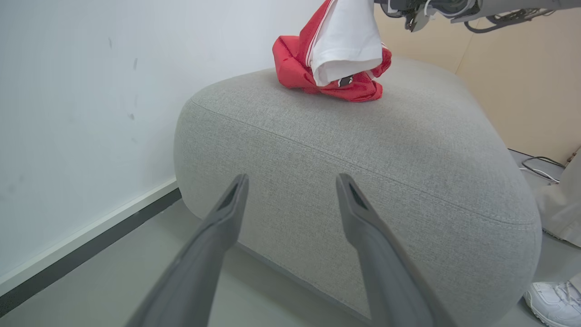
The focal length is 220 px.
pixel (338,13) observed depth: 27.3 cm
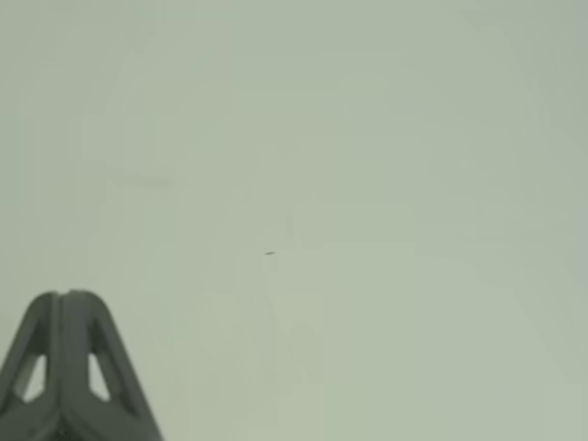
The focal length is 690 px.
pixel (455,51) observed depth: 53.7 cm
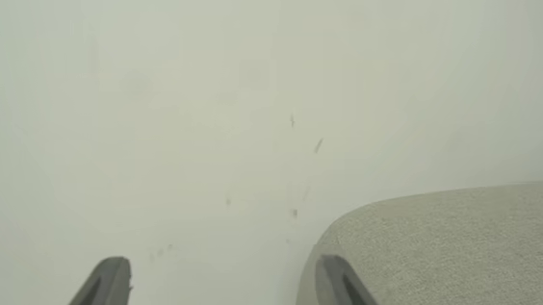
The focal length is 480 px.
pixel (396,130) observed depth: 61.4 cm
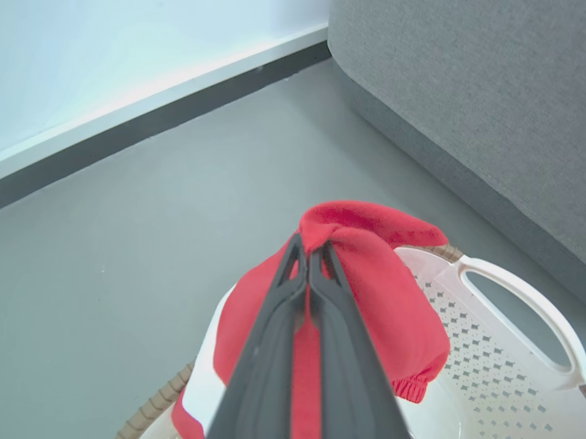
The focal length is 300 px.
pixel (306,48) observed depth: 50.5 cm
